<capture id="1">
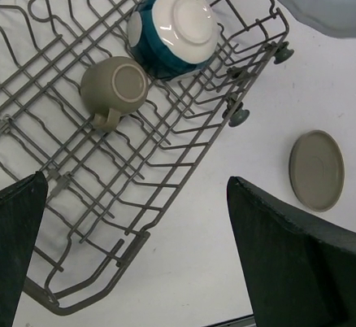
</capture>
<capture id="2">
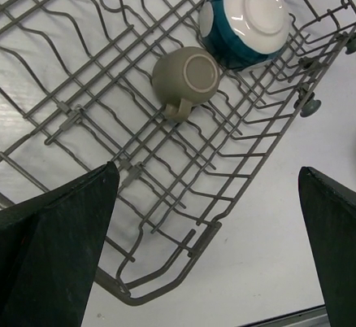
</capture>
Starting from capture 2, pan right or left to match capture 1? Right
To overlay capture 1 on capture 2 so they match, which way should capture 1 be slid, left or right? Right
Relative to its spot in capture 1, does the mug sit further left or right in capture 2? Right
